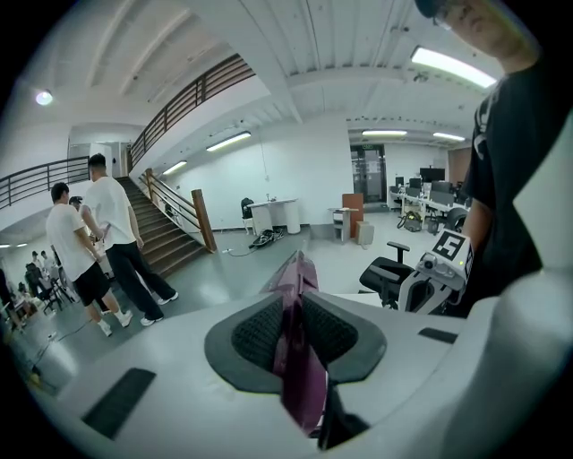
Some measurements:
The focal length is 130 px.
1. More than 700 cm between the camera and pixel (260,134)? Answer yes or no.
No.
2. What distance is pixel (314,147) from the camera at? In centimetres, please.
The depth is 264.7 cm.
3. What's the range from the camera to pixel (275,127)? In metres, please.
Roughly 2.671 m.
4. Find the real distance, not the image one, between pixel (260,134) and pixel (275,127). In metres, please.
It comes to 0.396 m.
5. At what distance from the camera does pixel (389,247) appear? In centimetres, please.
Close to 217.6 cm.
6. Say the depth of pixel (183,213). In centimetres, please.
It's roughly 262.5 cm from the lens.
